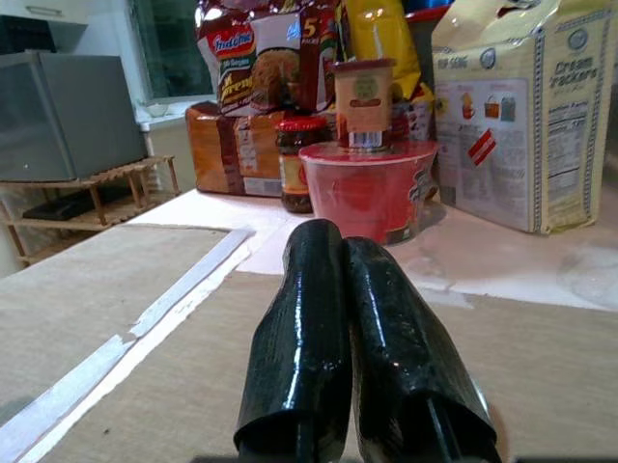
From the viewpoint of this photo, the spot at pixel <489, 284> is 11.4 inches away.
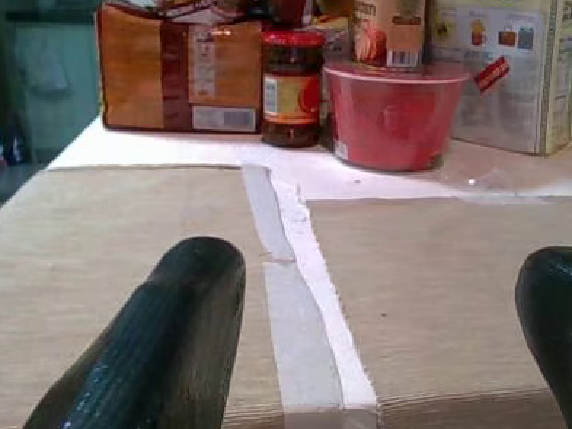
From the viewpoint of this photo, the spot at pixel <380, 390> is 9.5 inches away.
